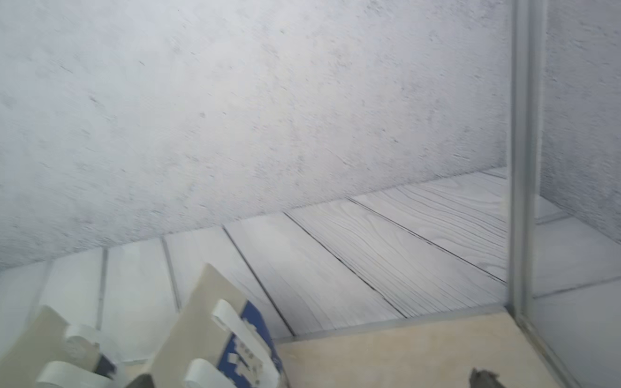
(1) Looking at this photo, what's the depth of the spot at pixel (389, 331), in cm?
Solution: Around 57.5 cm.
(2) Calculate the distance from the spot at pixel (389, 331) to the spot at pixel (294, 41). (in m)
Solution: 0.486 m or so.
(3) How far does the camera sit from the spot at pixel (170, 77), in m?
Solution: Looks like 0.499 m.
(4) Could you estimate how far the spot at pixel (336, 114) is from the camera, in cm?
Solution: Somewhere near 49.0 cm.
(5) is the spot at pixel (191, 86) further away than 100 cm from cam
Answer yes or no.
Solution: No.
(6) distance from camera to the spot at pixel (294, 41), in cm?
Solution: Roughly 46.2 cm.
